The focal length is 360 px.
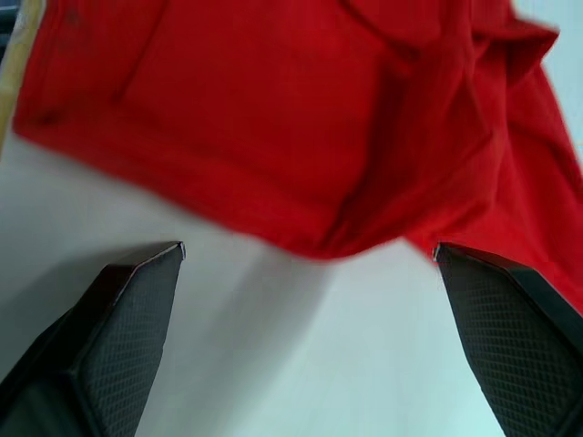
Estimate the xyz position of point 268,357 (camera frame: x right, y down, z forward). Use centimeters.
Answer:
(-0.8, 4.5, 11.3)

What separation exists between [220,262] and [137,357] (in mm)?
39

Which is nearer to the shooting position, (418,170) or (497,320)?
(497,320)

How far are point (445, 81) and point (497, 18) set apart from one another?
9.6 cm

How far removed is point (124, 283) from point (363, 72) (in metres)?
0.122

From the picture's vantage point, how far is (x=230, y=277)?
10.8 cm

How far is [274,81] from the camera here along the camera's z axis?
118mm

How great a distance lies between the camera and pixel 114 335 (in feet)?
0.205

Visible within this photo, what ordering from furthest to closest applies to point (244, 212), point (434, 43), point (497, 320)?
1. point (434, 43)
2. point (244, 212)
3. point (497, 320)

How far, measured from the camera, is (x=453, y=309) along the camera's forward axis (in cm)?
9.3

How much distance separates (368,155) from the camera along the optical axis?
13.4cm

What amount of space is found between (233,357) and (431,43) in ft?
0.513

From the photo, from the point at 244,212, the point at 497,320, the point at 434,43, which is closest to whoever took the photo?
the point at 497,320

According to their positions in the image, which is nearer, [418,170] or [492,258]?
[492,258]

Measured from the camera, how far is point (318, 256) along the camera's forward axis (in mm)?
119

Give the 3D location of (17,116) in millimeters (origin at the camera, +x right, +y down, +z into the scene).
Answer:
(-63, -23, 80)

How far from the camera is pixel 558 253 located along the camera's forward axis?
20.2 cm

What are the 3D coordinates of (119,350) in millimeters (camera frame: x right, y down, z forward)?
(-31, 24, 64)

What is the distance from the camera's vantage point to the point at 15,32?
0.257ft

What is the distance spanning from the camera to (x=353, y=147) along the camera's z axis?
133mm

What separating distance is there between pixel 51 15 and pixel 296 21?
8.0cm

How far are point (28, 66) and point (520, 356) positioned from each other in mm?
119

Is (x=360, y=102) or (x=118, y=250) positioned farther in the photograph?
(x=360, y=102)
